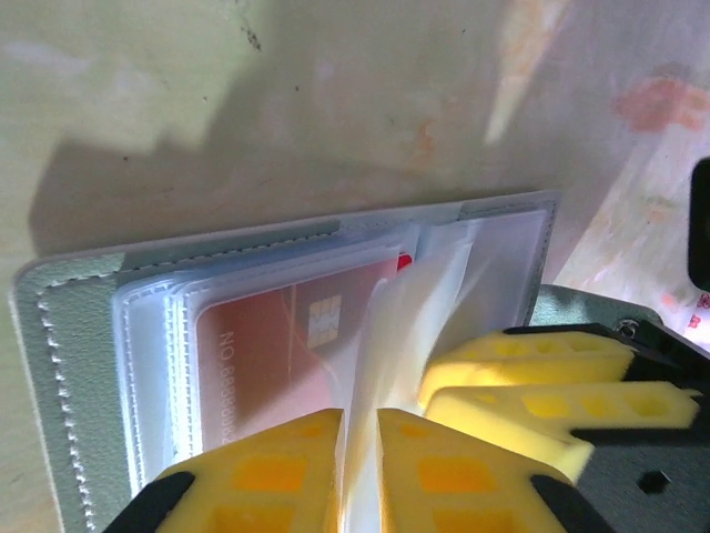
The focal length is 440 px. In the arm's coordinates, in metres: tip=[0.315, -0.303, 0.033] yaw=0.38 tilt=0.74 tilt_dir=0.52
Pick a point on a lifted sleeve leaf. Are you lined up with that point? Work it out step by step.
Lifted sleeve leaf: pixel (384, 333)
Spot straight below the gripper: (331, 380)
Gap right in the picture: about 0.018 m
Gap up in the picture: about 0.005 m
Picture right, in the arm's axes = (cos(yaw), sin(yaw)) = (cos(0.38), sin(0.38)) = (0.929, 0.371)
Picture up, in the arm's axes = (-sin(yaw), cos(yaw)) = (-0.371, 0.929)
Move = gap right * picture right + gap up * picture up = 0.018 * (0.929, 0.371) + 0.005 * (-0.371, 0.929) = (0.015, 0.011) m
Target = tip + move = (0.315, -0.303) + (0.015, 0.011) = (0.330, -0.292) m
Length of the move = sqrt(0.015^2 + 0.011^2) = 0.019 m
Lined up (within 0.02 m)? 0.019 < 0.02, so yes
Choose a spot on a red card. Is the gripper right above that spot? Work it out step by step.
Red card: pixel (277, 344)
Spot straight below the gripper: (331, 380)
Gap right in the picture: about -0.015 m
Gap up in the picture: about 0.017 m
Picture right, in the arm's axes = (cos(yaw), sin(yaw)) = (cos(0.38), sin(0.38)) = (0.929, 0.371)
Picture up, in the arm's axes = (-sin(yaw), cos(yaw)) = (-0.371, 0.929)
Move = gap right * picture right + gap up * picture up = -0.015 * (0.929, 0.371) + 0.017 * (-0.371, 0.929) = (-0.020, 0.010) m
Target = tip + move = (0.315, -0.303) + (-0.020, 0.010) = (0.295, -0.293) m
Length of the move = sqrt((-0.020)^2 + 0.010^2) = 0.022 m
Lined up (within 0.02 m)? 0.022 >= 0.02, so no
